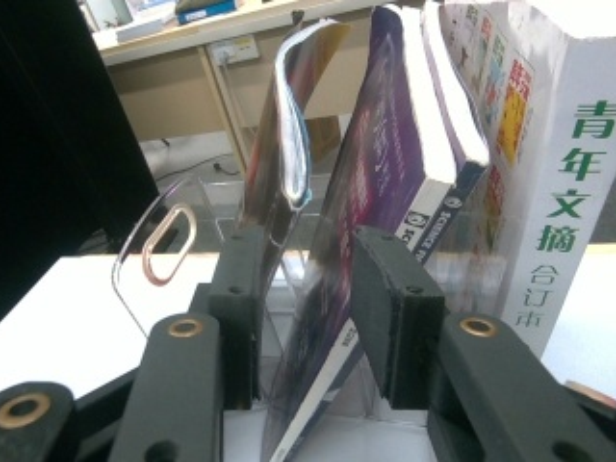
Give the depth of the spot at <122, 324> relative to the camera. Measure in centimeters.
approx. 44 cm
The spot at <611, 201>: more than 300 cm from the lens or not?
no
Calculate the distance from the spot at <122, 324> to the spot at <122, 181>. Measure in centimeters.
approx. 115 cm
Which is closer: the spot at <574, 235>, the spot at <216, 35>?
the spot at <574, 235>
